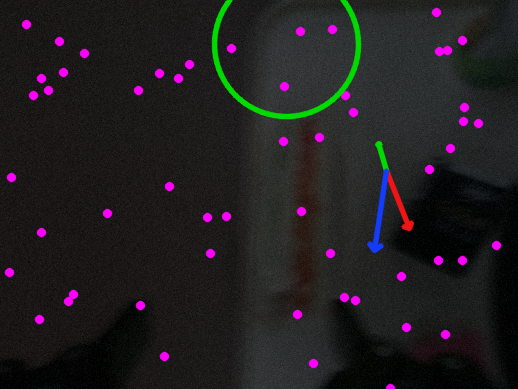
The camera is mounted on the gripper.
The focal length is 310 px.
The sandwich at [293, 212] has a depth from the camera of 23.5cm.
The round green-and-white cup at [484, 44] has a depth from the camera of 18.4cm.
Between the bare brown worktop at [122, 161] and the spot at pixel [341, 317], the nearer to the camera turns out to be the spot at pixel [341, 317].
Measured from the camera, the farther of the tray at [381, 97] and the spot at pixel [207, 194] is the spot at pixel [207, 194].
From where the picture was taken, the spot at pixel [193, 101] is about 25.9cm away.
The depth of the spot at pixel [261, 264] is 25.8cm.
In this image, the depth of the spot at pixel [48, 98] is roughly 28.1cm.
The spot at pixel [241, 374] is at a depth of 28.5cm.
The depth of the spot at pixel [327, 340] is 26.8cm.
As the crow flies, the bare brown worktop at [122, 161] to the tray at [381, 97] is 22.3cm.
